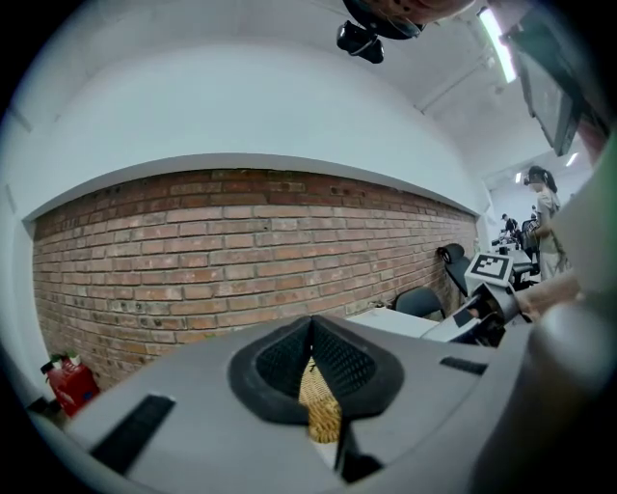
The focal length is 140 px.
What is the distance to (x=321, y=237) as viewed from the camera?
0.629 meters

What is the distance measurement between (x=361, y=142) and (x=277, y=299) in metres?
0.816

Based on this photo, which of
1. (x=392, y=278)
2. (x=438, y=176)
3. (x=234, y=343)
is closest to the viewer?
(x=234, y=343)

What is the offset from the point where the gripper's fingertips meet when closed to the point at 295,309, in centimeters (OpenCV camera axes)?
(-6.3, 19.8, 43.8)

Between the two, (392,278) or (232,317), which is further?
(392,278)

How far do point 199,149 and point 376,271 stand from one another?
91.6cm

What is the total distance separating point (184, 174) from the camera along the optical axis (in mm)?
456

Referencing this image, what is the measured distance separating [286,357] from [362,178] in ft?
2.566

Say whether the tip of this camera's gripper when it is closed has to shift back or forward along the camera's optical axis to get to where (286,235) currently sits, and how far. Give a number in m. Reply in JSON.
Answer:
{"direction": "forward", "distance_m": 0.468}

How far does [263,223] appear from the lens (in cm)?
55.1

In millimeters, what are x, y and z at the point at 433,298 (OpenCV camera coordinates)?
(777, 331, 721)

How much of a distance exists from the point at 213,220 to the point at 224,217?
0.042 m

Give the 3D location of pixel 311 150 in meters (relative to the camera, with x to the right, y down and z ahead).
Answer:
(0.009, -0.366, 0.502)

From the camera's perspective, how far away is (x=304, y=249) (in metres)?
0.595

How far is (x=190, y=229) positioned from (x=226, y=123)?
0.413 metres

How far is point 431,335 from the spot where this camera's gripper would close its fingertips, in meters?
0.498

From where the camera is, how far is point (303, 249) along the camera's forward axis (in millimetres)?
593

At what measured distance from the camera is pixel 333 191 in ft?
2.235

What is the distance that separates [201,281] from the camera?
1.463ft

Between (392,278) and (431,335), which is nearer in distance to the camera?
(431,335)

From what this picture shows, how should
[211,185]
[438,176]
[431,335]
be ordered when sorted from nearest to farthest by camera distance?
[431,335] → [211,185] → [438,176]

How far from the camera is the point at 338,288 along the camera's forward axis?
2.052 ft

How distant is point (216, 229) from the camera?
0.488 m

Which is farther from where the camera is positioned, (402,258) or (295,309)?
(402,258)

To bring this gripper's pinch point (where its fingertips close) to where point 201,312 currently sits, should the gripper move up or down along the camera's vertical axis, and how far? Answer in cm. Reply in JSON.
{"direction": "down", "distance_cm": 18.6}

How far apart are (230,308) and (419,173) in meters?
1.300

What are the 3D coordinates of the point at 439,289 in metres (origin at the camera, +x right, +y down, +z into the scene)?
(1.077, 0.366, 0.946)
